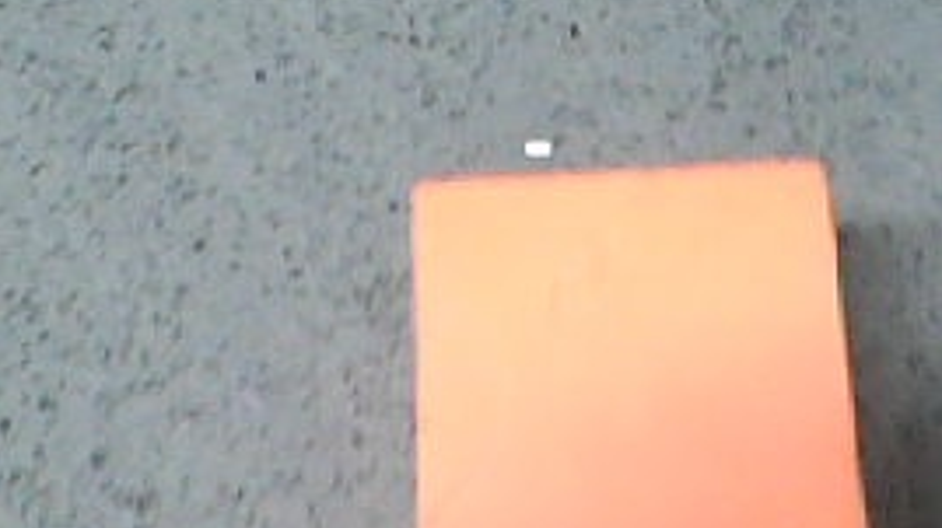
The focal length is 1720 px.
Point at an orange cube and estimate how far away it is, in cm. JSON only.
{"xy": [642, 431], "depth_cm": 22.9}
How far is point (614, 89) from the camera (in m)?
0.324
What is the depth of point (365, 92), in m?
0.325
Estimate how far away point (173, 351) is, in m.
0.302
